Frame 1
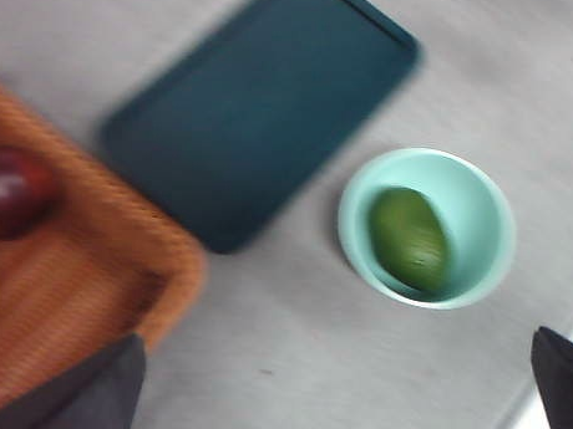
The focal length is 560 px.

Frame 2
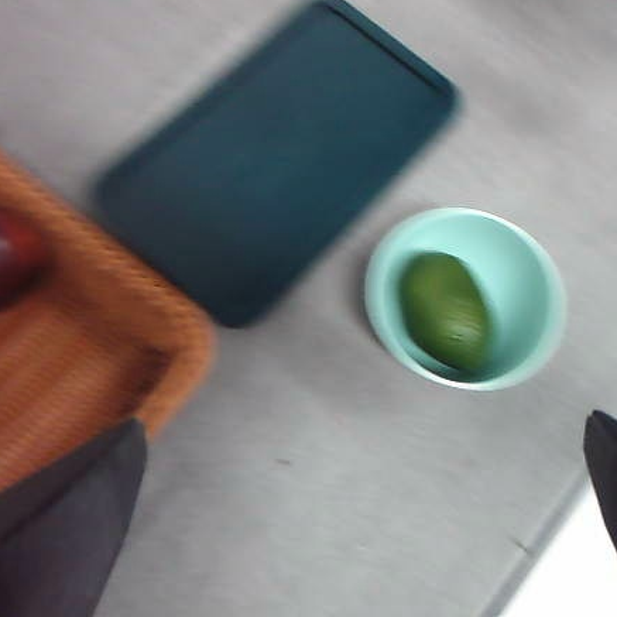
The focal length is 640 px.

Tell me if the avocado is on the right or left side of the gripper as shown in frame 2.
right
